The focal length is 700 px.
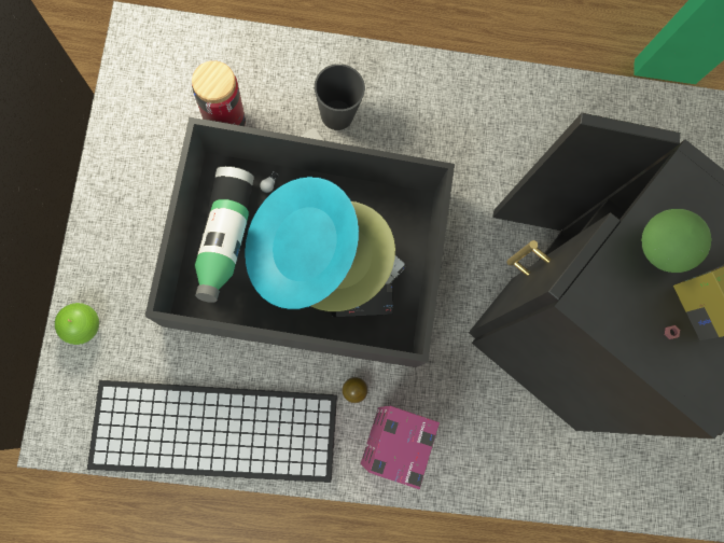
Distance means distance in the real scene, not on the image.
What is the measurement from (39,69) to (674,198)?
1125 mm

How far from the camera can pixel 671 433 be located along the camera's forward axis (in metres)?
0.805

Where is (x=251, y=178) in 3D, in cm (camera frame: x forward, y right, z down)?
(110.7, -17.4, -14.7)

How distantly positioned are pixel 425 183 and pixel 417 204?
4.2 cm

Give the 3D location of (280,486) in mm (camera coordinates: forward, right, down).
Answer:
(1059, -123, 323)

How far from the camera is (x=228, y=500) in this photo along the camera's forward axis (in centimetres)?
181.2

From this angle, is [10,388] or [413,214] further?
[10,388]

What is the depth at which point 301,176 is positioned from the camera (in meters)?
1.155

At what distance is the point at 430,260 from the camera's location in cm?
107.9

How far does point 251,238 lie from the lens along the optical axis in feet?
3.536

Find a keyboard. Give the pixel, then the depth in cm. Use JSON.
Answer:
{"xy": [212, 431], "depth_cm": 105.4}

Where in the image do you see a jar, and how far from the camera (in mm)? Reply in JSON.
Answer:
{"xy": [218, 93], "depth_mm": 1017}

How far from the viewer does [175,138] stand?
3.790 ft

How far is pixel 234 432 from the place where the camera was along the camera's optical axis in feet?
3.465

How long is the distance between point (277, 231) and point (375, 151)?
0.626 feet

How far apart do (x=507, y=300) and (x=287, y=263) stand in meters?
0.327

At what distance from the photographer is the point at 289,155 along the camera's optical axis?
43.49 inches

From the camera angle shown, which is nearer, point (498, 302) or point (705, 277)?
point (705, 277)
